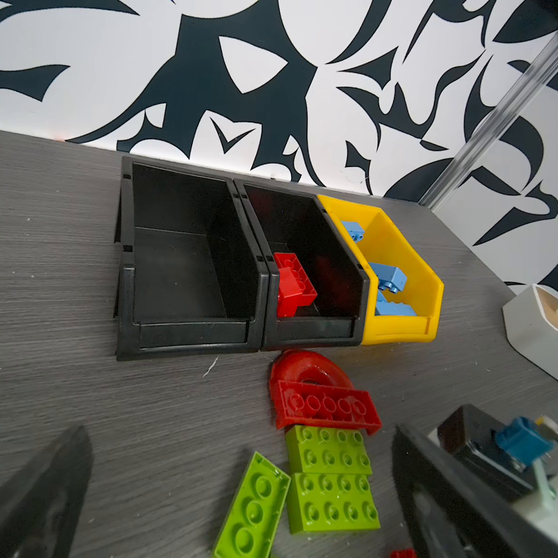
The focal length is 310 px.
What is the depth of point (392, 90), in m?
0.594
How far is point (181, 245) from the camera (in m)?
0.371
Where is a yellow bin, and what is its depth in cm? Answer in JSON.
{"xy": [382, 247], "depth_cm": 43.9}
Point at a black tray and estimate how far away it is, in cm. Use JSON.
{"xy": [190, 303], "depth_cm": 31.9}
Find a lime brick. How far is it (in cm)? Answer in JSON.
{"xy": [246, 535], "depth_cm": 20.2}
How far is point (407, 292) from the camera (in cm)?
40.3
